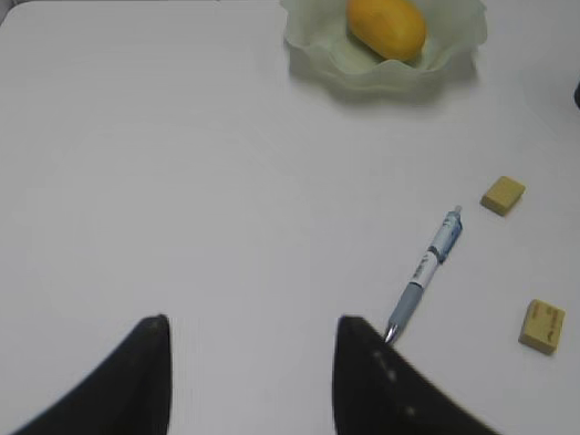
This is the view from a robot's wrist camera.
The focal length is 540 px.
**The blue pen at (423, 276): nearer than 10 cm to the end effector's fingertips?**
no

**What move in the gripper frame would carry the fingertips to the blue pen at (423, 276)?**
13.3 cm to the right, then 12.0 cm down, then 26.2 cm forward

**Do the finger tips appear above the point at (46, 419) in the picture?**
yes

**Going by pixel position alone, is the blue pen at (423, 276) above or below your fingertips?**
above

